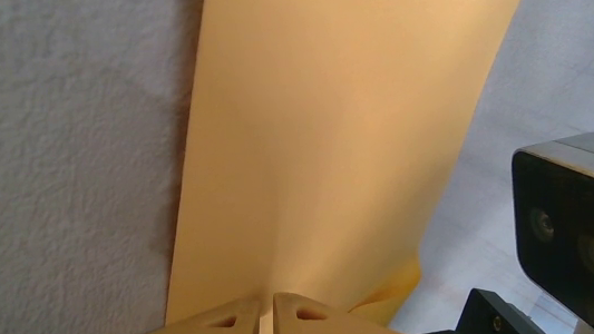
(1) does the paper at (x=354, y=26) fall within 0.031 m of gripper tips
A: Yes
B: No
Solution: B
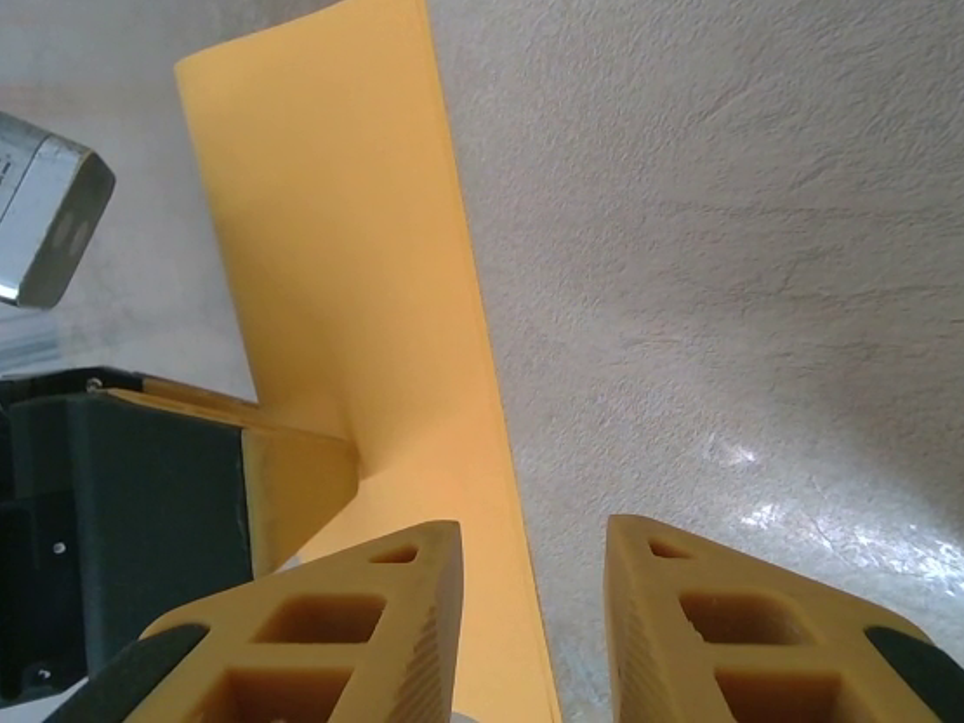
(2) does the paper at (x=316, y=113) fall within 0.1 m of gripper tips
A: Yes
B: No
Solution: B
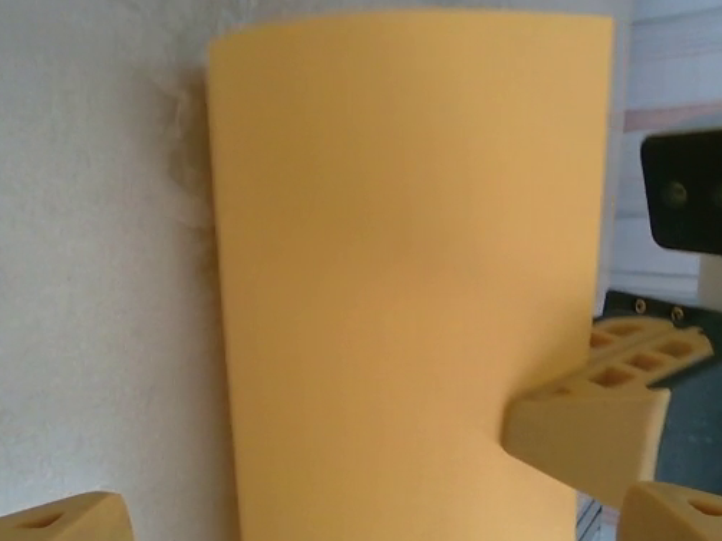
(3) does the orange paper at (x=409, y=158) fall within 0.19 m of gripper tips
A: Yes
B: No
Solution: A
